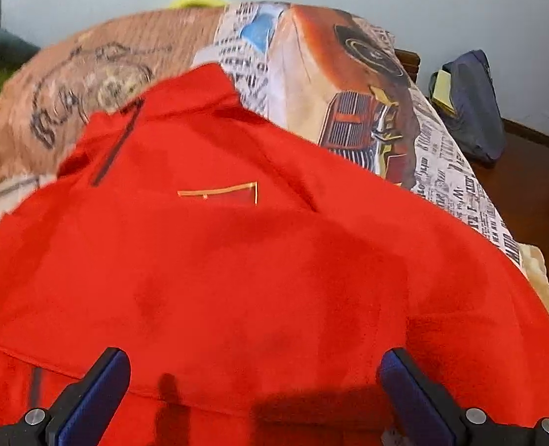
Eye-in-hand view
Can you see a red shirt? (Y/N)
Y.
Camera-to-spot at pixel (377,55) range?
448mm.
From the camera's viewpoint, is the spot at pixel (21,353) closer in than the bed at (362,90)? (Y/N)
Y.
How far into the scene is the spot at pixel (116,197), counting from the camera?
208mm.
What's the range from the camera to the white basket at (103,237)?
This image doesn't seem to have a white basket in it.
